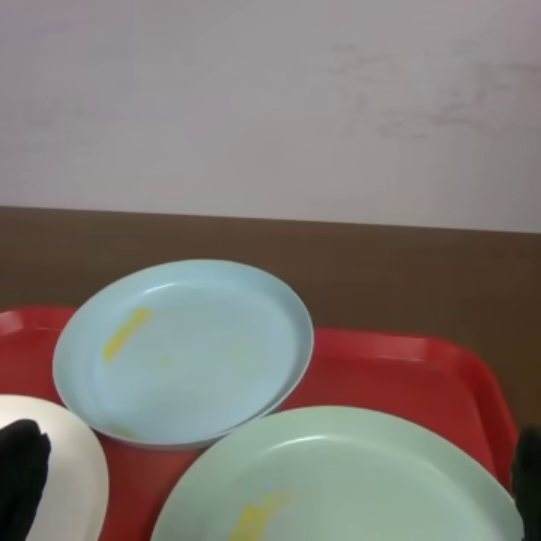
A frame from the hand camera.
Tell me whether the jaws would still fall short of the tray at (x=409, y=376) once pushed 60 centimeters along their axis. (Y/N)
N
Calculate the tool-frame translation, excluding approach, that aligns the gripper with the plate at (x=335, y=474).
Move 3.3 centimeters right and 15.4 centimeters down.
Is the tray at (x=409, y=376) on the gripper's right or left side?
Should be right.
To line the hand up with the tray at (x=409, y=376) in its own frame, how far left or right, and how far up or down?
It's 9.8 centimeters right and 15.3 centimeters down in the gripper's frame.
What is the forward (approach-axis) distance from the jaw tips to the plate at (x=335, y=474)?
Looks like 13.5 centimeters.
